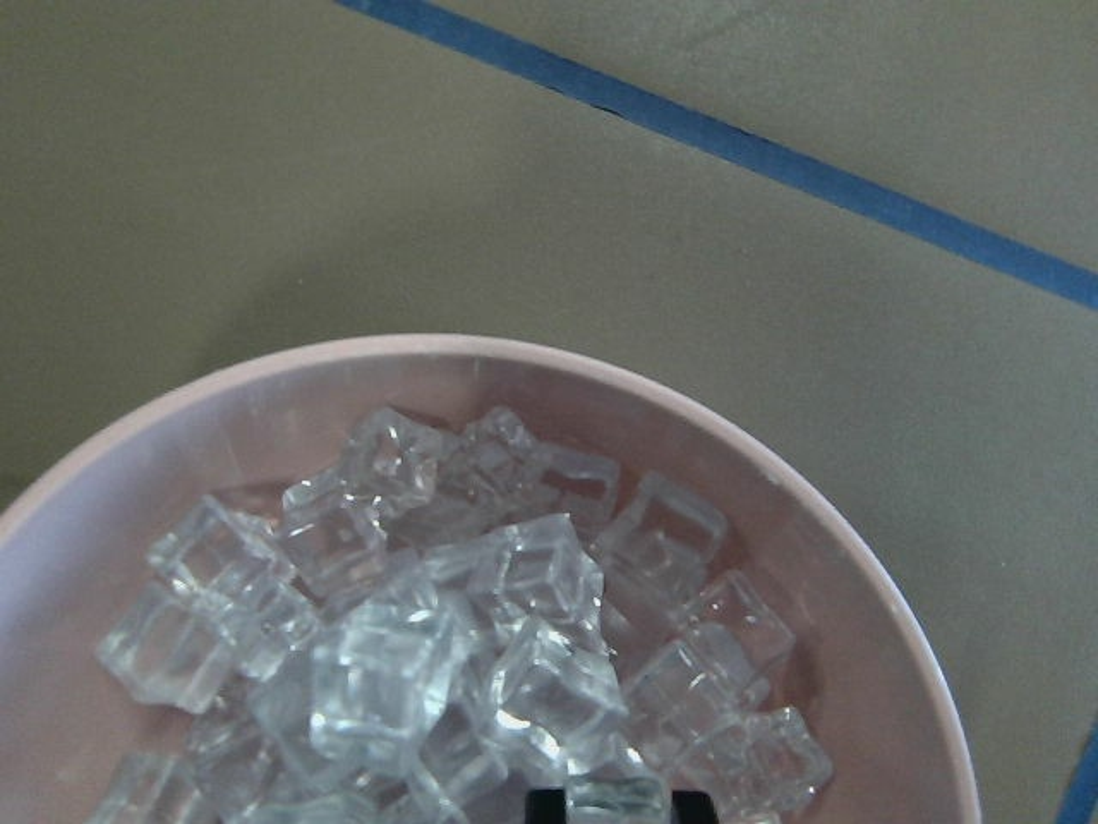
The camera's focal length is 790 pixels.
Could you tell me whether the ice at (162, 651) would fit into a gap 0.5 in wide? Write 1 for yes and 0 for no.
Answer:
0
